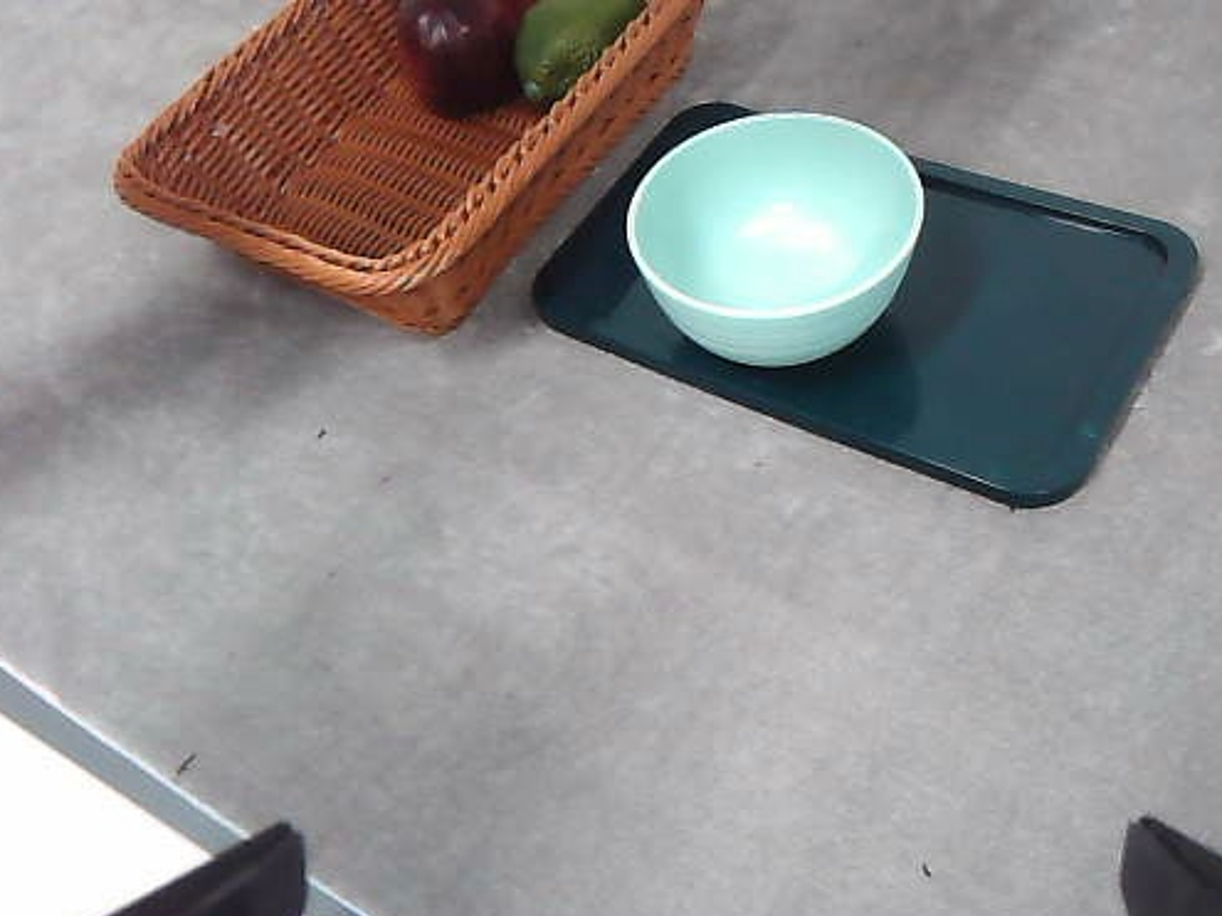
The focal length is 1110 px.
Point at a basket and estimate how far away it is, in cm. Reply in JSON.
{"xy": [307, 159], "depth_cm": 58.1}
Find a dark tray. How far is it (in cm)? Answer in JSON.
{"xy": [998, 371], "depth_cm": 46.6}
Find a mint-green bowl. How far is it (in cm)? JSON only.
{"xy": [773, 228], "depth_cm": 50.3}
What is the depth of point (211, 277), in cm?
55.8
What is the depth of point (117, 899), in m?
0.40
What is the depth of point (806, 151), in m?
0.49
